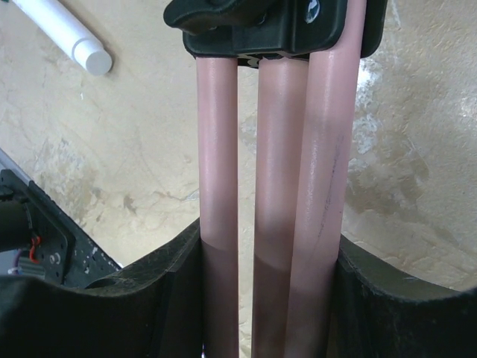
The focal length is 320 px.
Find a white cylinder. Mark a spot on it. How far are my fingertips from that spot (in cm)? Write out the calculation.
Where the fingertips would meet: pixel (261, 241), depth ≈ 14.8 cm
White cylinder: pixel (69, 33), depth ≈ 29.5 cm
Ahead = object depth − fingertip depth = 29.5 − 14.8 = 14.7 cm
Right of the fingertips ≈ -17.9 cm
Down from the fingertips ≈ -16.4 cm
Straight-line distance = √(ahead² + right² + down²) = √(14.7² + (-17.9)² + (-16.4)²) = 28.4 cm
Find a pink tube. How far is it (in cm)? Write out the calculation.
Position in the image: (216, 68)
Opposite edges: (199, 208), (237, 207)
Apparent size = √((237 − 199)² + (208 − 207)²) = 38 px
Physical size ≈ 1.2 cm
Depth = focal length × physical size / apparent size = 320 × 1.2 / 38 = 10.1 cm
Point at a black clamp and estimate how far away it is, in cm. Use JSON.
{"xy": [251, 30], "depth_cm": 8.7}
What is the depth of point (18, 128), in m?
0.444
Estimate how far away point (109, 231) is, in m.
0.338
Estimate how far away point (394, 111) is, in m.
0.173
